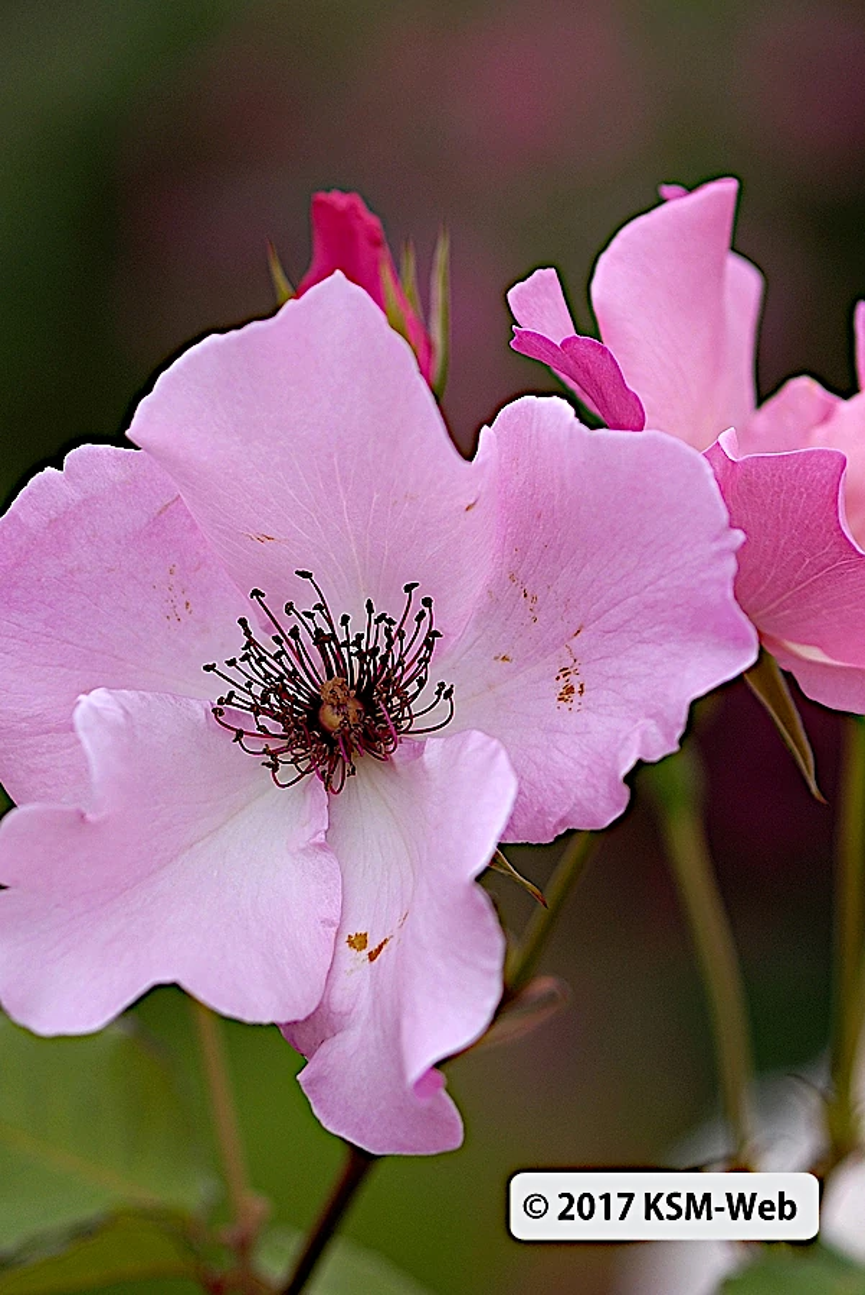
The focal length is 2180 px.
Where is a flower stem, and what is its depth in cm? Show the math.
Location: (708, 931)
Endpoints: (671, 756), (746, 1167)
Size in pixels = sqrt((746 - 671)^2 + (1167 - 756)^2) = 418 px
Actual size: about 5.6 cm
Distance from the camera = focal length * actual size / size in pixels = 2180 * 5.6 / 418 = 29.2 cm
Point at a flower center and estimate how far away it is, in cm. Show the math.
Location: (330, 687)
Endpoints: (215, 715), (431, 658)
Size in pixels = sqrt((431 - 215)^2 + (715 - 658)^2) = 223 px
Actual size: about 2.3 cm
Distance from the camera = focal length * actual size / size in pixels = 2180 * 2.3 / 223 = 22.5 cm
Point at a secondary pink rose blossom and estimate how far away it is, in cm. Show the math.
Location: (361, 262)
Endpoints: (314, 193), (433, 369)
Size in pixels = sqrt((433 - 314)^2 + (369 - 193)^2) = 212 px
Actual size: about 2.3 cm
Distance from the camera = focal length * actual size / size in pixels = 2180 * 2.3 / 212 = 23.7 cm
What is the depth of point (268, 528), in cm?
21.3
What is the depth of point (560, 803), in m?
0.196
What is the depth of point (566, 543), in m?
0.199
